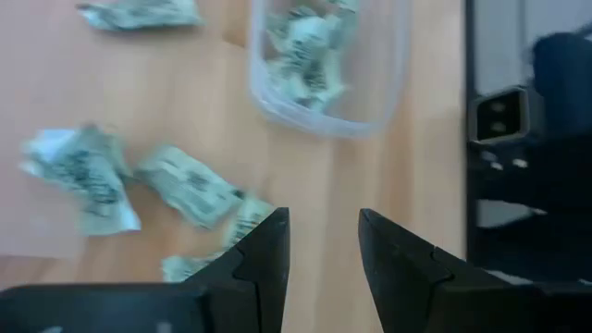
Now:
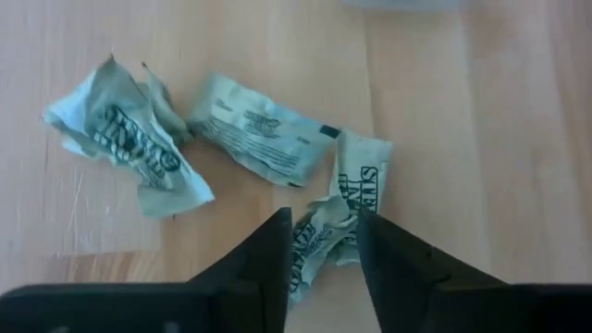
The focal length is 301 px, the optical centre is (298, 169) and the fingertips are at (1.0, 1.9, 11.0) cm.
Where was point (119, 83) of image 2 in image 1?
[94, 140]
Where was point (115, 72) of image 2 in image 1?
[93, 133]
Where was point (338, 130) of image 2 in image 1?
[244, 195]
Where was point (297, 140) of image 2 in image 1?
[217, 195]
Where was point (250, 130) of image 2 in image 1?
[188, 183]
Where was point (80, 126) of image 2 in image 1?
[50, 160]
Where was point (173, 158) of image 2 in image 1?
[116, 194]
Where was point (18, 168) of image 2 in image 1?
out of view
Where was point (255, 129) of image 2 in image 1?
[192, 183]
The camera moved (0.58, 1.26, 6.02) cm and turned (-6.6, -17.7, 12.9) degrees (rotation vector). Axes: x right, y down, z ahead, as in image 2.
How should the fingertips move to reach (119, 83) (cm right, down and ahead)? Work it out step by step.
In image 1: (94, 140)
Lens distortion: small
With the camera's turn undone = (94, 140) rotated by (6.6, 17.7, -12.9) degrees = (203, 142)
Parallax in x = 203 - 119 = 84 px
Pixels from centre = 203 - 298 = -95 px
Depth = (focal length * move right - pixels from centre * move ahead) / parallax = (301 * 0.58 - (-95) * 6.02) / 84 = (174.58 - (-571.9)) / 84 = 746.48 / 84 = 8.9 cm
Right of the camera = (x - centre x) * depth / focal length = (119 - 298) * 8.9 / 301 = -5.3 cm
Down from the camera = (y - centre y) * depth / focal length = (83 - 169) * 8.9 / 301 = -2.5 cm
From the fingertips = (right, down, depth) - fingertips = (-5.3, -2.5, 8.9) - (1.0, 1.9, 11.0) = (-6.3, -4.4, -2.1) cm
Would the fingertips close on that exact spot? no
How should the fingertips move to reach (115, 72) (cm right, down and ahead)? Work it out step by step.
In image 1: (93, 133)
Lens distortion: small
With the camera's turn undone = (93, 133) rotated by (6.6, 17.7, -12.9) degrees = (201, 136)
Parallax in x = 201 - 115 = 86 px
Pixels from centre = 201 - 298 = -97 px
Depth = (focal length * move right - pixels from centre * move ahead) / parallax = (301 * 0.58 - (-97) * 6.02) / 86 = (174.58 - (-583.94)) / 86 = 758.52 / 86 = 8.8 cm
Right of the camera = (x - centre x) * depth / focal length = (115 - 298) * 8.8 / 301 = -5.4 cm
Down from the camera = (y - centre y) * depth / focal length = (72 - 169) * 8.8 / 301 = -2.8 cm
From the fingertips = (right, down, depth) - fingertips = (-5.4, -2.8, 8.8) - (1.0, 1.9, 11.0) = (-6.4, -4.7, -2.2) cm
Would the fingertips close on that exact spot? no
